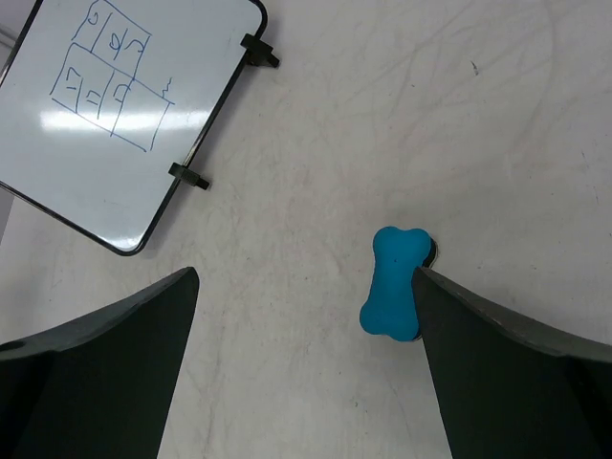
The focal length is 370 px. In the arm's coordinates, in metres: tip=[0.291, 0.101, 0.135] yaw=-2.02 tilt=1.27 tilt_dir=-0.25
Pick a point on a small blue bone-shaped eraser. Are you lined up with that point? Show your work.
Small blue bone-shaped eraser: pixel (394, 283)
Spot straight below the gripper: (394, 308)
Offset right in the picture ≈ 0.002 m
Offset up in the picture ≈ 0.015 m
Picture right, in the arm's axes = (cos(yaw), sin(yaw)) = (cos(-2.02), sin(-2.02)) = (-0.434, -0.901)
Picture up, in the arm's axes = (-sin(yaw), cos(yaw)) = (0.901, -0.434)
Move = offset right · picture right + offset up · picture up = 0.002 · (-0.434, -0.901) + 0.015 · (0.901, -0.434) = (0.013, -0.008) m
New position = tip + move = (0.291, 0.101) + (0.013, -0.008) = (0.304, 0.093) m
Distance to move = √(0.013² + (-0.008)²) = 0.015 m
Lined up (within 0.02 m)? 0.015 < 0.02, so yes
